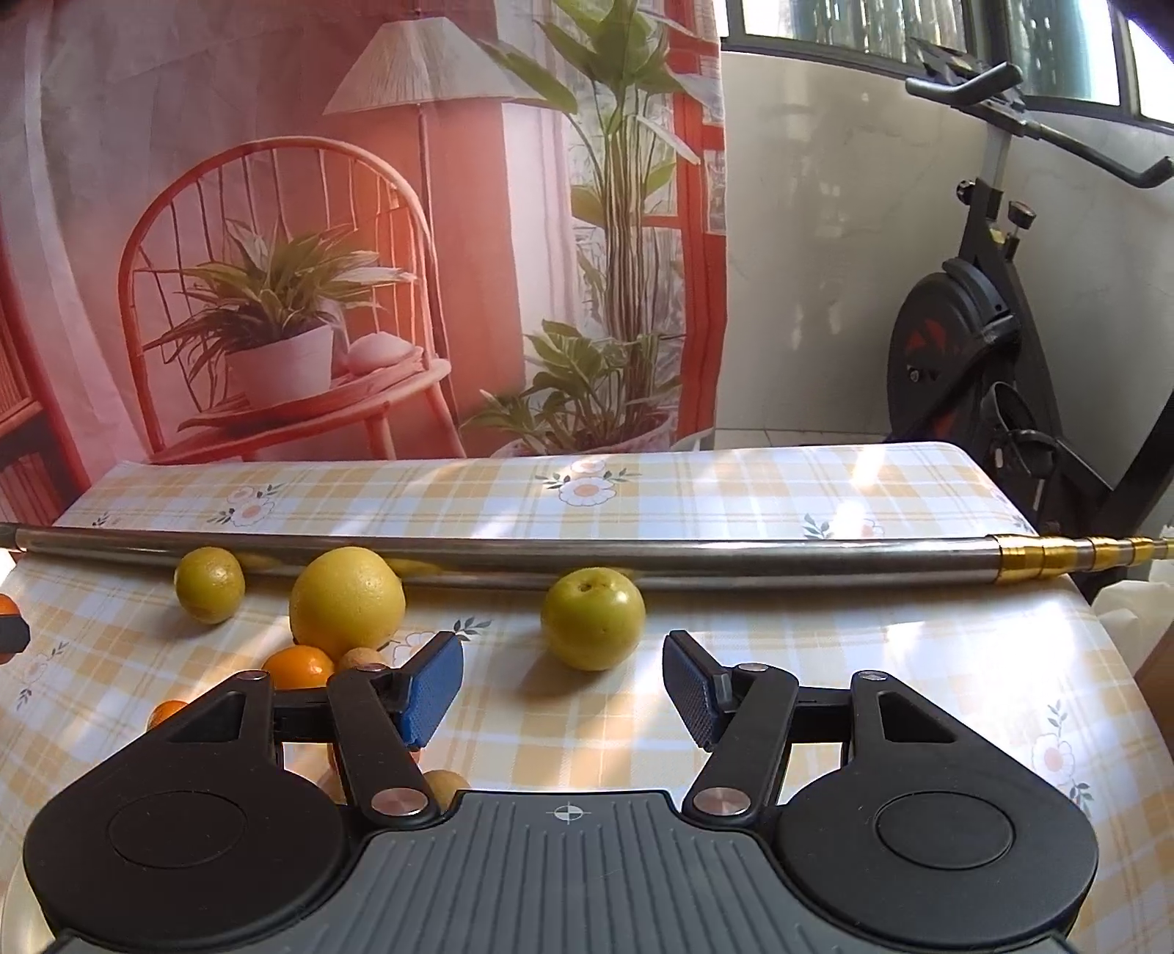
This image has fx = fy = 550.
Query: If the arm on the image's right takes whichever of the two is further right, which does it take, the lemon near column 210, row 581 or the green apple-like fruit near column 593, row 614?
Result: The green apple-like fruit.
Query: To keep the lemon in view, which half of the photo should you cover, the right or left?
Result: Right.
